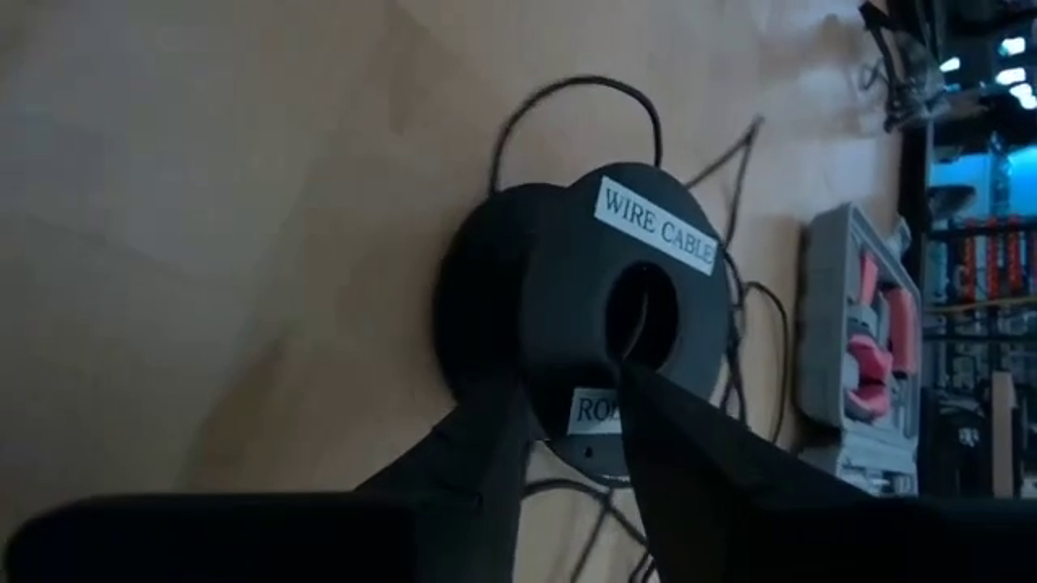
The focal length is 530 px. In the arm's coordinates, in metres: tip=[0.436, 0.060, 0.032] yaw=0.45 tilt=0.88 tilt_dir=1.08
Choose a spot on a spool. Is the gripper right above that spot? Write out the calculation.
Spool: pixel (580, 285)
Where the gripper would land: (572, 383)
Offset right in the image ≈ -0.007 m
Offset up in the image ≈ 0.019 m
Image right, in the arm's axes = (cos(yaw), sin(yaw)) = (cos(0.45), sin(0.45)) = (0.900, 0.435)
Image up, in the arm's axes = (-sin(yaw), cos(yaw)) = (-0.435, 0.900)
Move = offset right × image right + offset up × image up = -0.007 × (0.900, 0.435) + 0.019 × (-0.435, 0.900) = (-0.015, 0.014) m
New position = tip + move = (0.436, 0.060) + (-0.015, 0.014) = (0.421, 0.074) m
Length of the move = √((-0.015)² + 0.014²) = 0.021 m
Lined up (within 0.02 m)? 0.021 ≥ 0.02, so no
